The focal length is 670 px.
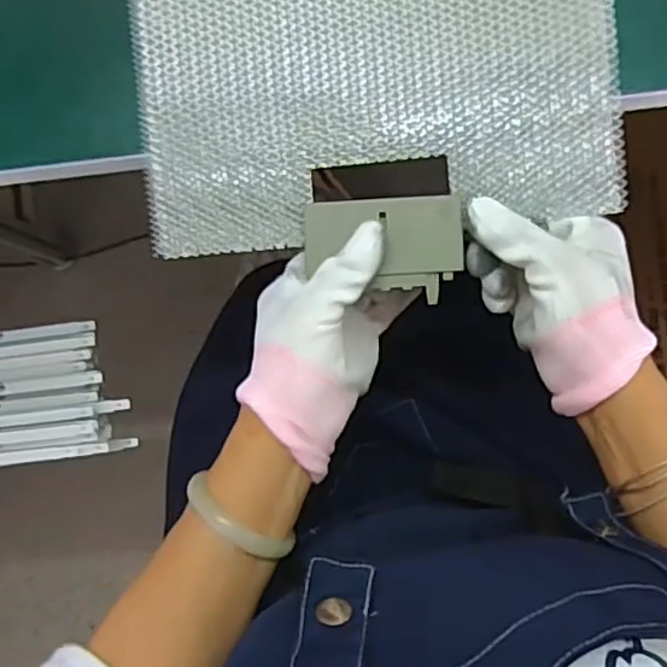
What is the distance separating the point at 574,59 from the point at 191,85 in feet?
0.666

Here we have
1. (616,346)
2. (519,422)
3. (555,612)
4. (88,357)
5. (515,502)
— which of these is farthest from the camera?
(88,357)

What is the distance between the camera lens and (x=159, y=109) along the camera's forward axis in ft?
1.235

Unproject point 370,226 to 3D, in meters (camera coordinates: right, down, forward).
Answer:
(0.020, -0.055, 0.355)

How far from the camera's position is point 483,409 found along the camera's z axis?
1.655 ft

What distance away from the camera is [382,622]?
25.2 centimetres

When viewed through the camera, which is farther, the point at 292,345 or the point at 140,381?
the point at 140,381

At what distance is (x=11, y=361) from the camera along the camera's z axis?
558mm

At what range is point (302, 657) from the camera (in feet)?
0.768

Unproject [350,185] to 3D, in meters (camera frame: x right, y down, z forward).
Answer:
(0.029, -0.248, 1.169)

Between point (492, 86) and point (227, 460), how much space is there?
24.3 cm

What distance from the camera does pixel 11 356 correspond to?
559mm

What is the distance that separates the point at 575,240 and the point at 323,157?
142 mm

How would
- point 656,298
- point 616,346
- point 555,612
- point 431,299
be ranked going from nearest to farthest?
point 555,612, point 616,346, point 431,299, point 656,298

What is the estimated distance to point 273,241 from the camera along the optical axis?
37.9cm

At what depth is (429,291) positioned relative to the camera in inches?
14.65

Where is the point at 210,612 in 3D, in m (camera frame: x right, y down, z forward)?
(-0.061, 0.139, 0.325)

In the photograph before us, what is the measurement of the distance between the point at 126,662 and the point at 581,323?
0.905 feet

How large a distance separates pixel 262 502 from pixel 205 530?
1.25 inches

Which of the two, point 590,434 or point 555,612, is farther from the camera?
point 590,434

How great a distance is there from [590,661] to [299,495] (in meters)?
0.168

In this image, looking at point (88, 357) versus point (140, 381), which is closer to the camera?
point (88, 357)

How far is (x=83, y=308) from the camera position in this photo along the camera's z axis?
3.888 ft
